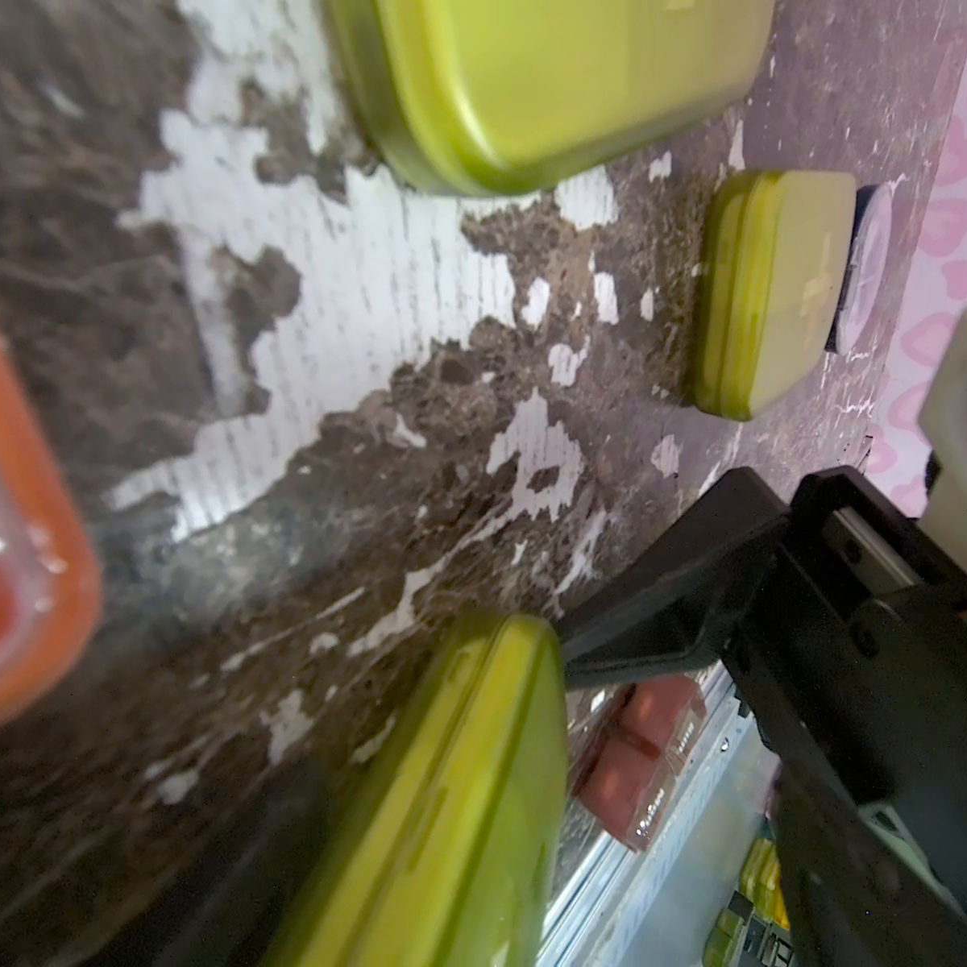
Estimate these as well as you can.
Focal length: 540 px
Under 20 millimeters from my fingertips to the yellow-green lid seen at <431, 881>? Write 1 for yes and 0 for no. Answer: 0
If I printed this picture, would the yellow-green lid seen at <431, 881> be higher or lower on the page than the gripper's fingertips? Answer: lower
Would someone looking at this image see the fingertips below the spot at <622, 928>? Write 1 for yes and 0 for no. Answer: 0
